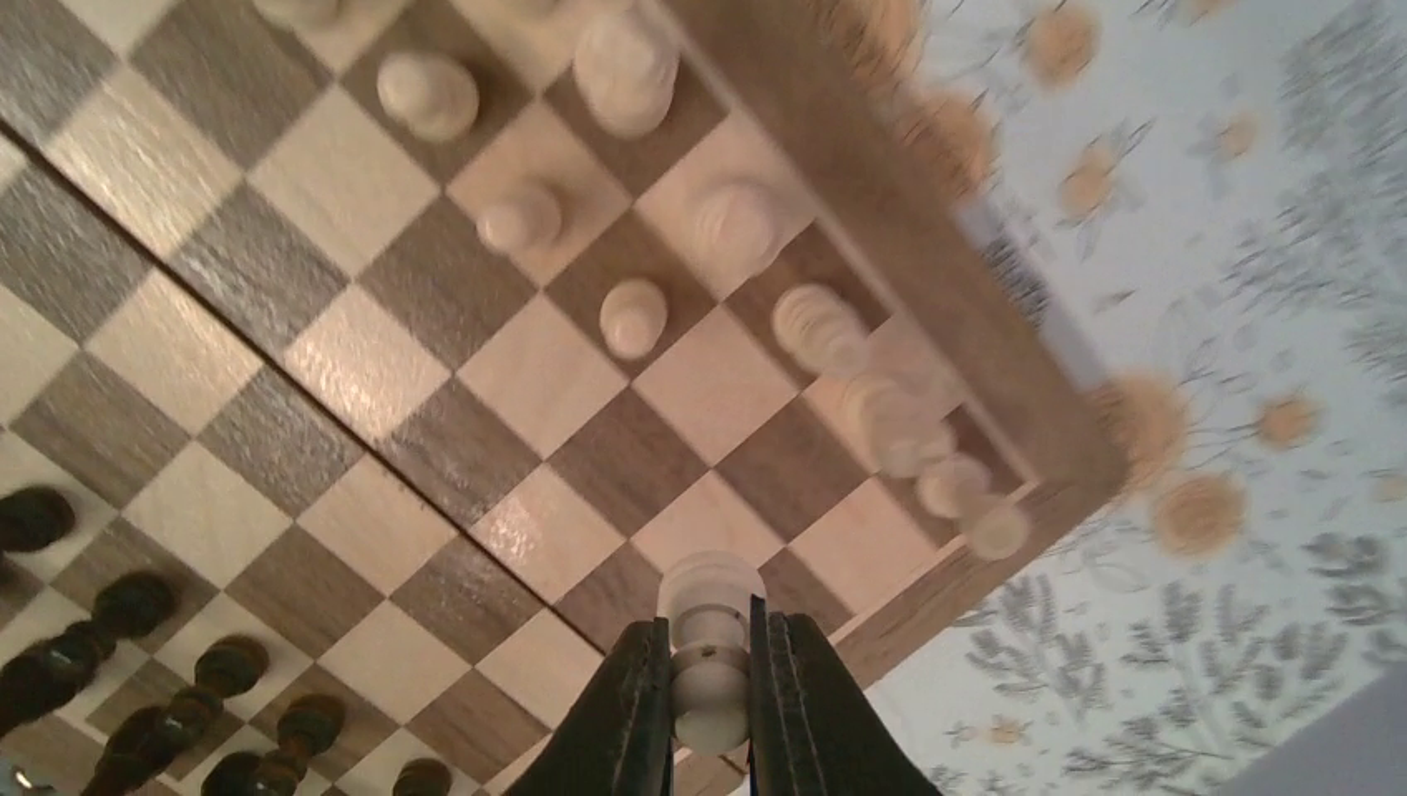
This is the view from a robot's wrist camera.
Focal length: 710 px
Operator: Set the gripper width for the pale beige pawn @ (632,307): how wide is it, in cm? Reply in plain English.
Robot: A gripper closing on the pale beige pawn @ (632,307) needs an opening of about 1.5 cm.
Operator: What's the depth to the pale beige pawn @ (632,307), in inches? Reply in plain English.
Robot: The camera is separated from the pale beige pawn @ (632,307) by 6.3 in.
